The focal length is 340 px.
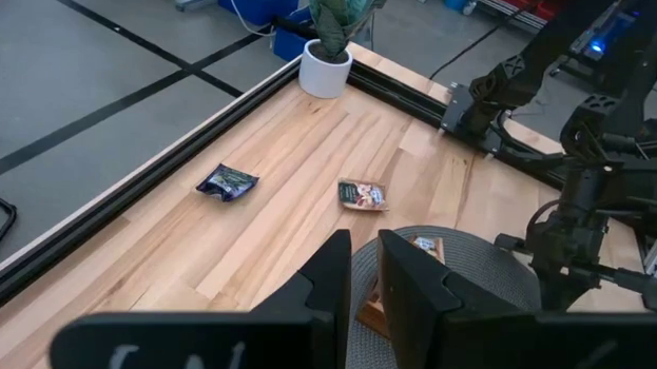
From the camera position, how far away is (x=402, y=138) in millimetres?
651

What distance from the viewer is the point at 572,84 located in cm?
328.3

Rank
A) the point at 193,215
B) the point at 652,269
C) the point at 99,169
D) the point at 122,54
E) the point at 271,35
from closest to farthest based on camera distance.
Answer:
the point at 193,215, the point at 652,269, the point at 99,169, the point at 122,54, the point at 271,35

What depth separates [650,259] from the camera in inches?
22.95

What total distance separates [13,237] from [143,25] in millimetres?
1609

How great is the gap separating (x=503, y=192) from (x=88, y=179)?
4.965 feet

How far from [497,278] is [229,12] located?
109.16 inches

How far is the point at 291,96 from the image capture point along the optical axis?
0.655m

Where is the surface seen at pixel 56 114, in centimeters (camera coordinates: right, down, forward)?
(-125.2, -32.3, 157.8)

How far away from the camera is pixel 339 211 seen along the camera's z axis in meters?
0.498

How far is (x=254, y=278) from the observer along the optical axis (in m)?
0.401

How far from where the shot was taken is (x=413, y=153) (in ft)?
2.067

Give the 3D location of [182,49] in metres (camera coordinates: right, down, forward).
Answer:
(-0.914, -0.852, 2.154)

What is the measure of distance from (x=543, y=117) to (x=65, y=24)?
3.375m

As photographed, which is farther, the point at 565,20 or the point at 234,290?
the point at 565,20

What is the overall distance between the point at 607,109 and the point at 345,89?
44.9 cm

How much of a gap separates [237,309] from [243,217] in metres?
0.123

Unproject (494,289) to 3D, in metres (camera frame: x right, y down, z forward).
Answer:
(0.232, 0.147, 0.470)

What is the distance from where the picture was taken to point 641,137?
0.404 m

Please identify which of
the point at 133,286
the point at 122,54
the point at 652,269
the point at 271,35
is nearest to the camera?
the point at 133,286

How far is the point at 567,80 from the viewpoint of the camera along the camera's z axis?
3.333 meters

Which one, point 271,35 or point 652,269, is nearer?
point 652,269

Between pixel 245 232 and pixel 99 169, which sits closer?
pixel 245 232
